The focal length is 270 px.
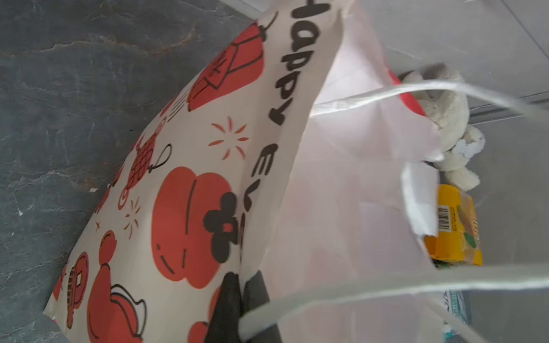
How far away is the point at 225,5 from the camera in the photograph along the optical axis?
37.1 cm

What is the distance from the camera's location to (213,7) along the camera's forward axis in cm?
35.9

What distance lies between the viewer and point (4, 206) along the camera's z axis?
0.717ft

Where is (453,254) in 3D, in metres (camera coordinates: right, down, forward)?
(0.334, 0.141, 0.590)

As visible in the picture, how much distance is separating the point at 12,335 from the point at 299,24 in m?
0.315

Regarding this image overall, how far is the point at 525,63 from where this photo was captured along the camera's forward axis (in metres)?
0.569

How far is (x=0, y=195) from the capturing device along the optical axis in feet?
0.712

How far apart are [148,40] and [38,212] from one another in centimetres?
20.5

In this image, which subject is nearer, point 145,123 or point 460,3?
point 145,123

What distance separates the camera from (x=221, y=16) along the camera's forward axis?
0.366 metres

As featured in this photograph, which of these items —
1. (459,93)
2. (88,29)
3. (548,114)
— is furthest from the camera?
(548,114)

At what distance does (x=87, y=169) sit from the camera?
0.849ft

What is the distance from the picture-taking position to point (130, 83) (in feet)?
0.940

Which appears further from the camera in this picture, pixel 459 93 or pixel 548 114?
pixel 548 114

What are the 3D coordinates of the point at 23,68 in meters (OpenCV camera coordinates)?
(-0.240, -0.091, 0.226)

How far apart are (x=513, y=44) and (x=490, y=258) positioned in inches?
19.63

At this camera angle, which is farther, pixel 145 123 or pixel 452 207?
pixel 452 207

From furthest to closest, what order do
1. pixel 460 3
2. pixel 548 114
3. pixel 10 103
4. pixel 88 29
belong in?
pixel 548 114 → pixel 460 3 → pixel 88 29 → pixel 10 103

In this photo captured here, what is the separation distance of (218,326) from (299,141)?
0.174ft

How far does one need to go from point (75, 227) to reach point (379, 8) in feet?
1.619

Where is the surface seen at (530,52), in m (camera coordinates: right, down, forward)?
(0.465, -0.207, 0.537)

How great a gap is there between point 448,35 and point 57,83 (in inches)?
23.27

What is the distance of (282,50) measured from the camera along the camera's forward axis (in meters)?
0.103
